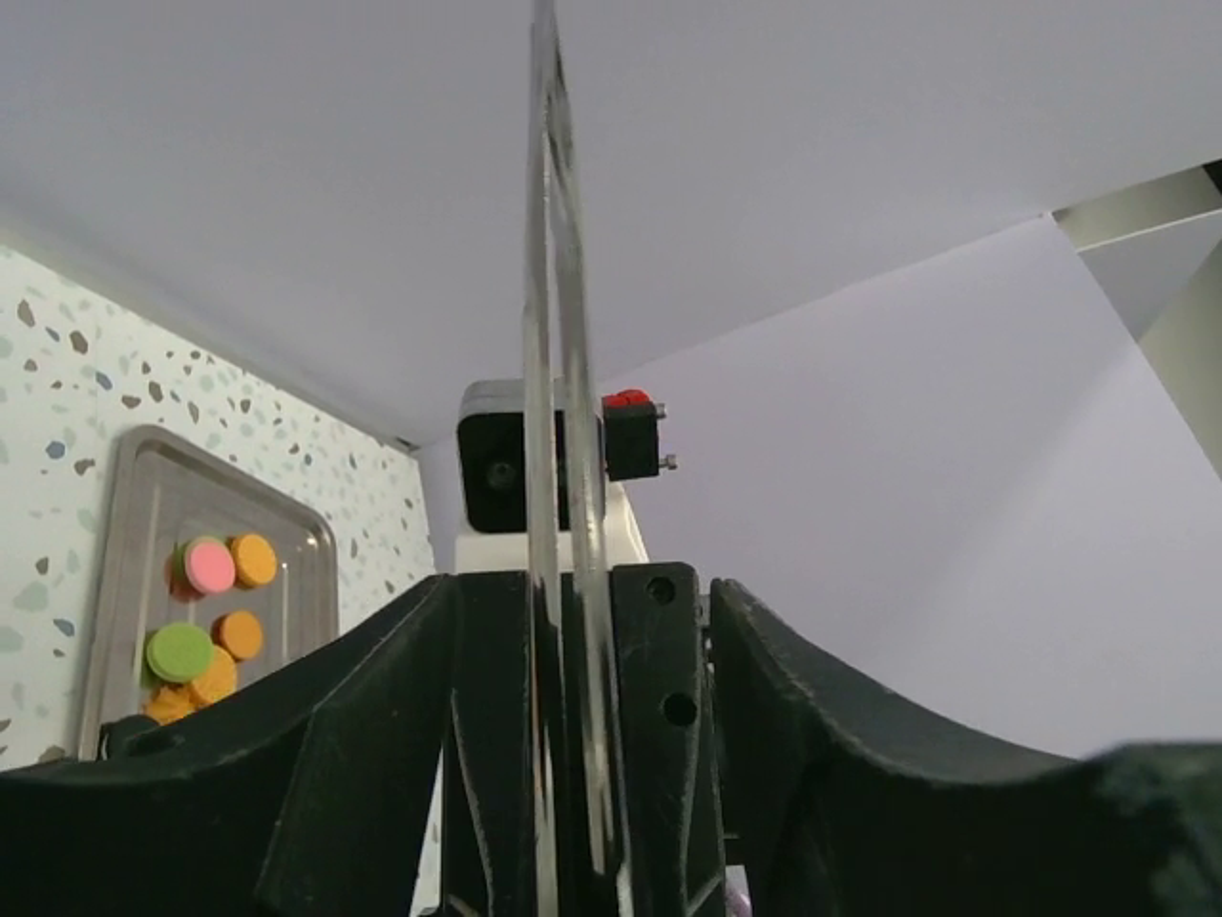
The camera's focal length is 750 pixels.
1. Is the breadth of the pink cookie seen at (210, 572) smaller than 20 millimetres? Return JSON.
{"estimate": false}
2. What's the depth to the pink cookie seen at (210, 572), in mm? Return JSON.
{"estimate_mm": 599}
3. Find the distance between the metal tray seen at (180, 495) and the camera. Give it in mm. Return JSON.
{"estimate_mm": 614}
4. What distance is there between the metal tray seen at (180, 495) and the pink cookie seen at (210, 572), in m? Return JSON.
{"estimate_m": 0.072}
